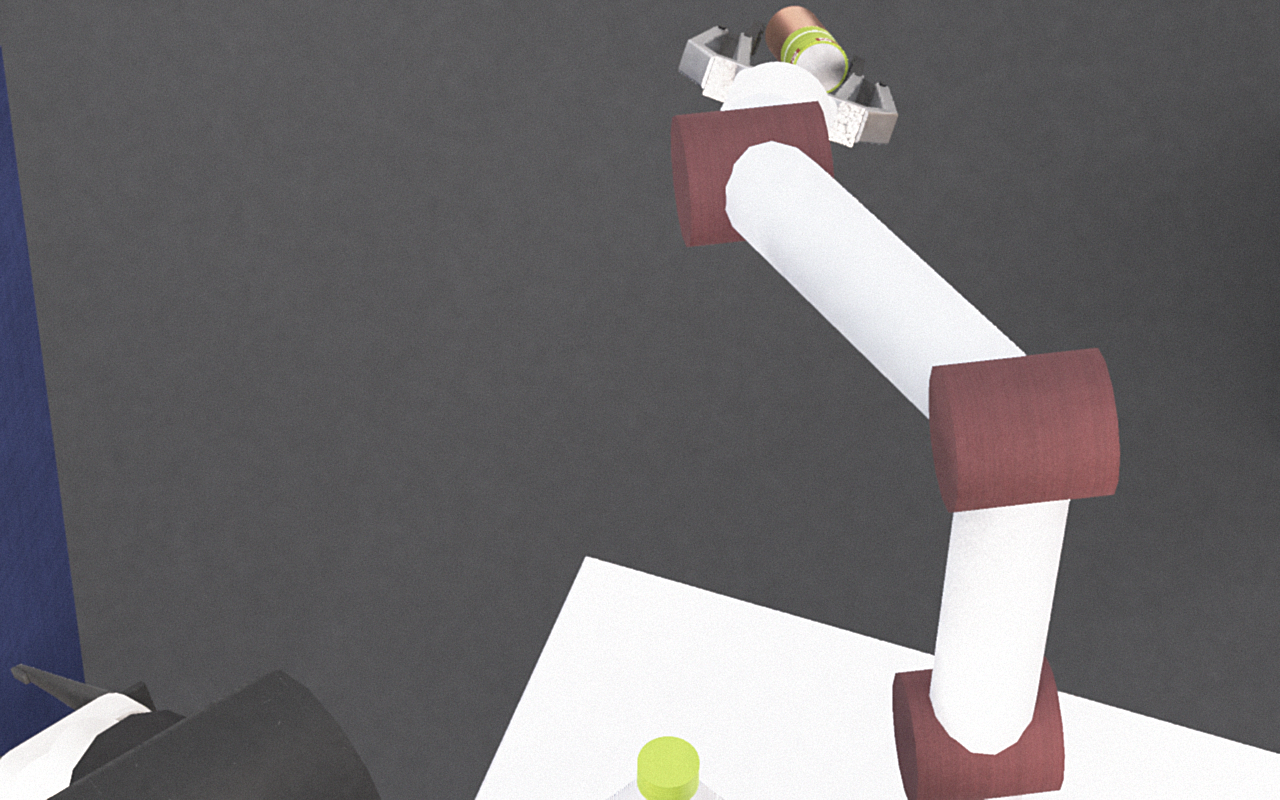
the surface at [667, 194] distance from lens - 3.99 m.
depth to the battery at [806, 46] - 2.76 m.
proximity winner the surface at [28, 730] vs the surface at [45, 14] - The surface at [28, 730].
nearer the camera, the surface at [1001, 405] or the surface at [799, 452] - The surface at [1001, 405].
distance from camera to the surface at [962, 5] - 4.13 m.
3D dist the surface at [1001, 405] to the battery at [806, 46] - 0.60 m.
